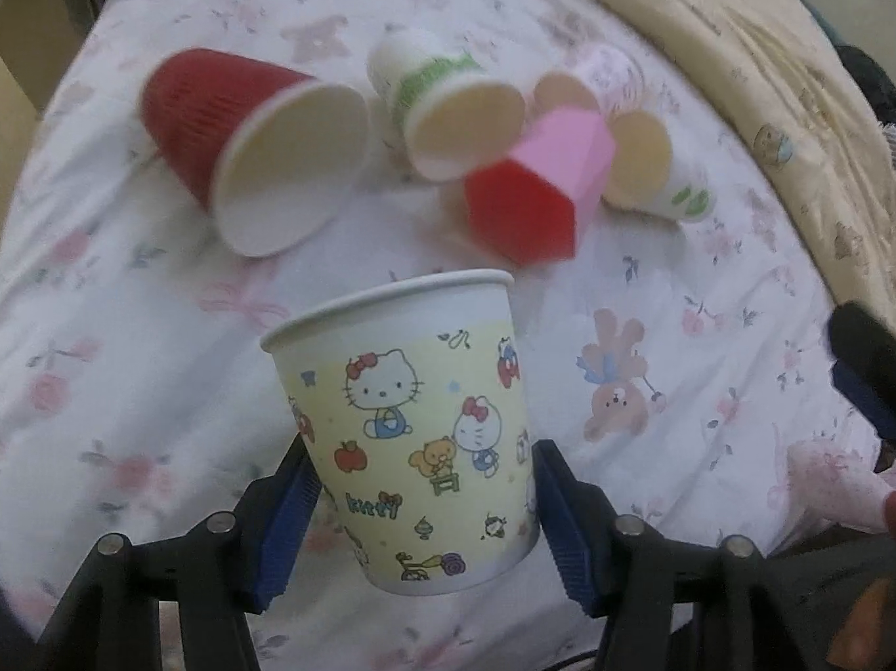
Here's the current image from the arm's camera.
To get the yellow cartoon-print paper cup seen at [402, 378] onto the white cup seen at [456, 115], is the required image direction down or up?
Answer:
Up
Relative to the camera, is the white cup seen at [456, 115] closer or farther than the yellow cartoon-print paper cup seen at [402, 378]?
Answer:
Farther
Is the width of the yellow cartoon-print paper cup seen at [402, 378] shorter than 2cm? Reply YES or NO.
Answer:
NO
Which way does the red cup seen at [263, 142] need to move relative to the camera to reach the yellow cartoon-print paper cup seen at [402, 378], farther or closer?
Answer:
Closer
